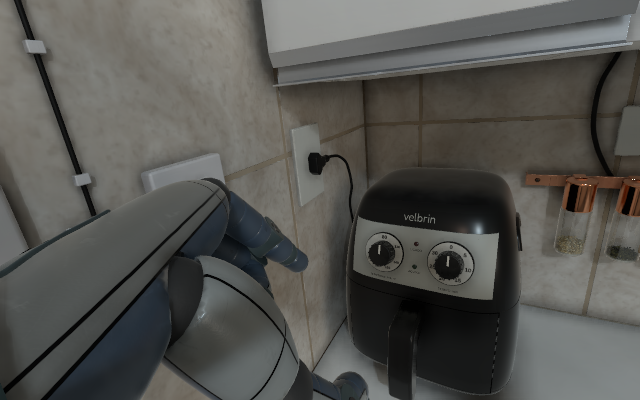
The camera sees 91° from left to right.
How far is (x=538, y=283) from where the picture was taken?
693 mm

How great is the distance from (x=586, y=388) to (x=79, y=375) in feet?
2.40

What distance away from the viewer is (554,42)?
273 mm

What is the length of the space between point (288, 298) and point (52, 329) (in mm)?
481

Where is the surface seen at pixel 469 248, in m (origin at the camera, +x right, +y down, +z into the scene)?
(0.214, 0.069, 0.449)

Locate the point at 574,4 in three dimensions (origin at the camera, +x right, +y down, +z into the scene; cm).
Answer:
(20.2, -15.5, 24.9)

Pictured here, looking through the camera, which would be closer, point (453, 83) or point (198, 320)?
point (198, 320)

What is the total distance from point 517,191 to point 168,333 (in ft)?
2.41

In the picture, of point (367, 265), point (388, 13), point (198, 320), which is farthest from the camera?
point (367, 265)

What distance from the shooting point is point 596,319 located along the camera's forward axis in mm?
659

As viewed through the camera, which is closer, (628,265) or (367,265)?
(367,265)

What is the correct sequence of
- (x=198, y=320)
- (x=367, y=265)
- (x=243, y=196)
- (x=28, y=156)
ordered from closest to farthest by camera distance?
1. (x=198, y=320)
2. (x=28, y=156)
3. (x=243, y=196)
4. (x=367, y=265)

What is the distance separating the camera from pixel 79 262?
0.06m

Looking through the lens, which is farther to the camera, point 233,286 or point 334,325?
point 334,325

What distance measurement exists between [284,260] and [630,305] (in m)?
0.80

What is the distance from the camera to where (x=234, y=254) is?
153 millimetres

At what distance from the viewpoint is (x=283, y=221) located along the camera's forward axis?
0.48m

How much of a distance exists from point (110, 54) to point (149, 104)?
46mm

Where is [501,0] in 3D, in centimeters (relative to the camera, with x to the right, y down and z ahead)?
(15.5, -17.0, 26.8)

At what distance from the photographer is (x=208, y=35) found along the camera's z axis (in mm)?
332

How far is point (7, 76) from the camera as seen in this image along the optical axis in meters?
0.20

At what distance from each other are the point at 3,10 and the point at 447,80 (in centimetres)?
65.3

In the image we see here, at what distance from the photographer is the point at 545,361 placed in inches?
22.68
